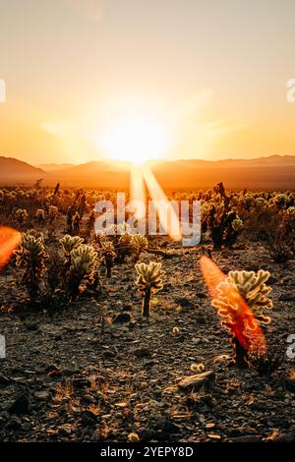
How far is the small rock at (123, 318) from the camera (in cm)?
727.3
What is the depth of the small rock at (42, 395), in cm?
476.2
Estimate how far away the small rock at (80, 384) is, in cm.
500.4
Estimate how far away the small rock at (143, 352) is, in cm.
589.5
